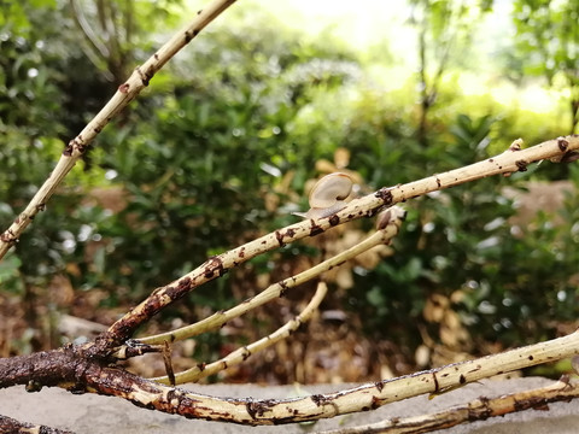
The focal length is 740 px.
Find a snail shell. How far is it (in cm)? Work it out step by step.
Pixel: (328, 195)
Endpoints: (304, 217), (349, 176)
Span in the image = √((349 - 304)² + (217 - 176)²) = 61 px
Real span ≈ 1.5 cm
Depth = focal length · real span / span in the image = 740 · 1.5 / 61 = 18.2 cm
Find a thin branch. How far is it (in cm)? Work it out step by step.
Pixel: (284, 285)
Endpoints: (141, 342), (404, 215)
Span in the image = √((404 - 141)² + (342 - 215)²) = 292 px
Real span ≈ 8.1 cm
Depth = focal length · real span / span in the image = 740 · 8.1 / 292 = 20.5 cm
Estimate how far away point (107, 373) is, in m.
0.185
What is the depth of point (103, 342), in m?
0.187
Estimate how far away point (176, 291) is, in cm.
18.1
